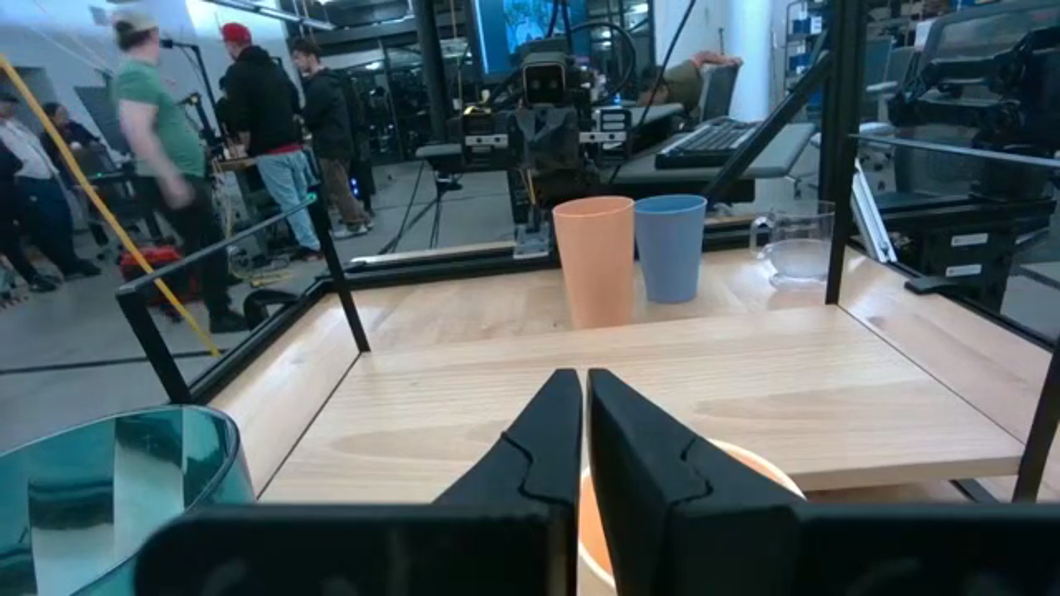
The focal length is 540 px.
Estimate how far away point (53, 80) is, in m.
3.54
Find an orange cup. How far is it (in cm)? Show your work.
Position in the image: (593, 221)
Endpoints: (562, 262), (633, 262)
Apparent size = 633 − 562 = 71 px
True size ≈ 6.8 cm
Distance from the camera = focal length × true size ÷ apparent size = 540 × 6.8 ÷ 71 = 51.7 cm
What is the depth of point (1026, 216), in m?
0.71
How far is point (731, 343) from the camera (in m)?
0.40
